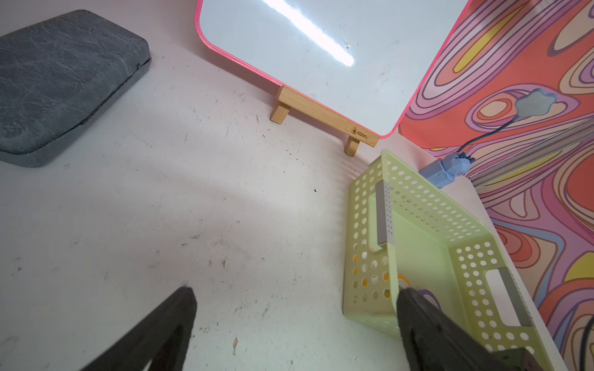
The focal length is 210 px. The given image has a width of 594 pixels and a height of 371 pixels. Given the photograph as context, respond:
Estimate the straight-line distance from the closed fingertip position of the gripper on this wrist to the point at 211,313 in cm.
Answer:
12.0

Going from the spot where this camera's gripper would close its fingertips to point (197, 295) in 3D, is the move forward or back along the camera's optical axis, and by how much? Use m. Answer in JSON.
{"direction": "forward", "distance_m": 0.080}

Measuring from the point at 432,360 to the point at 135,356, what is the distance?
0.100 metres

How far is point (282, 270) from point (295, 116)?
244 millimetres

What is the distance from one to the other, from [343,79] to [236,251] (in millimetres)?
274

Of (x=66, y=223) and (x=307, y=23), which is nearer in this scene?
(x=66, y=223)

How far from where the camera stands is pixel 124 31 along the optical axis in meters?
0.219

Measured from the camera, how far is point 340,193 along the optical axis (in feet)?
1.094

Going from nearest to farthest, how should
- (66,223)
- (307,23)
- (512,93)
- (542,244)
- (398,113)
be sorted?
(66,223)
(307,23)
(398,113)
(512,93)
(542,244)

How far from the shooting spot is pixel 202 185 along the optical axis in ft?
0.725

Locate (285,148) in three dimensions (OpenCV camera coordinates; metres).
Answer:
(-0.019, -0.049, 0.314)

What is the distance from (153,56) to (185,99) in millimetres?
68

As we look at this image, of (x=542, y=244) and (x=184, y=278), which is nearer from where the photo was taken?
(x=184, y=278)

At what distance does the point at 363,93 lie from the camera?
0.339 metres

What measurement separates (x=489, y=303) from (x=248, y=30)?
52.5 centimetres

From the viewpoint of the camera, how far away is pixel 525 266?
63.2 centimetres

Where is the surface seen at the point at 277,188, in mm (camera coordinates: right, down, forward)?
(-26, 6, 272)

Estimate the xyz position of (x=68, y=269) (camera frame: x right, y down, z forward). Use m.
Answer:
(-0.159, 0.056, 0.143)

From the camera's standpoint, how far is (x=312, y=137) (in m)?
0.362

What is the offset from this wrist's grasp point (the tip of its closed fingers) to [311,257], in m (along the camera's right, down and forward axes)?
(0.016, 0.034, 0.155)

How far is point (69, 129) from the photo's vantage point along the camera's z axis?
0.165m

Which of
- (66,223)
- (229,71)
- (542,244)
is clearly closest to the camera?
(66,223)

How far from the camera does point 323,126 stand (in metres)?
0.400

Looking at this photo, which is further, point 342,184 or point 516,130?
point 516,130

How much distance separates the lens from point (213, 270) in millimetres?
190

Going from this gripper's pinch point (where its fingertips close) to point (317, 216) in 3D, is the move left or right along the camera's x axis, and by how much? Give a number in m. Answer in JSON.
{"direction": "right", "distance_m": 0.027}

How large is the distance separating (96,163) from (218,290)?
14.9 cm
